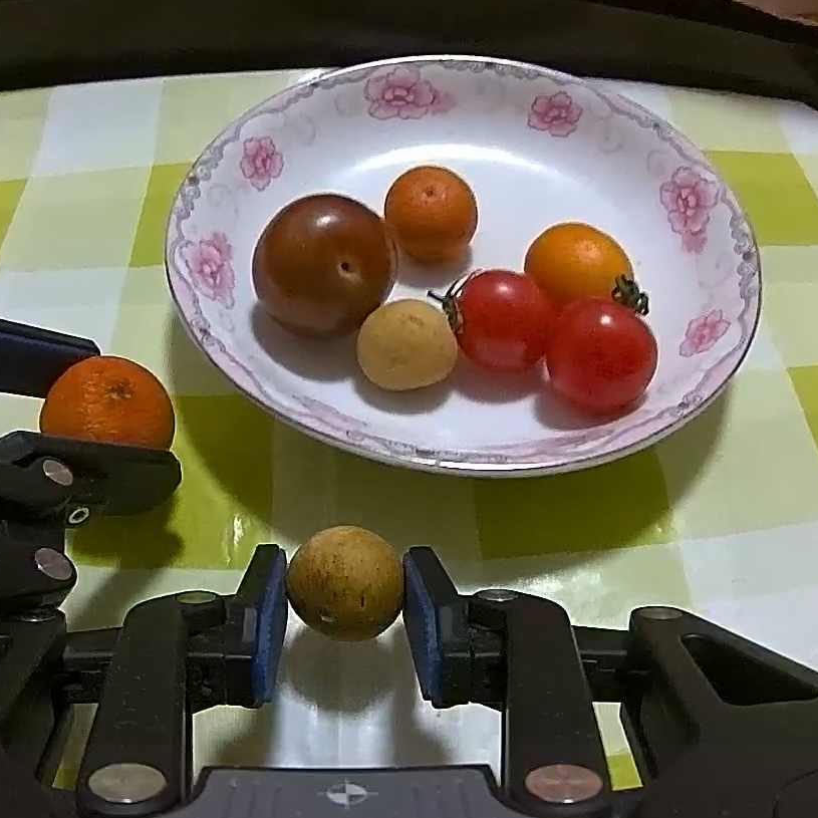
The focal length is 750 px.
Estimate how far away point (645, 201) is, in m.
0.245
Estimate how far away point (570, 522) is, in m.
0.193
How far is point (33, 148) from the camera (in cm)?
29.6
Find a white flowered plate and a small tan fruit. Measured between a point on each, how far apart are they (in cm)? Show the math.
White flowered plate: at (549, 150), depth ≈ 26.7 cm
Small tan fruit: at (343, 580), depth ≈ 13.3 cm
Gap across the image ≈ 14.6 cm
Depth gap = 26.7 - 13.3 = 13.4 cm
Distance = √(gap across the image² + depth gap²) = √(14.6² + 13.4²) = 19.8 cm
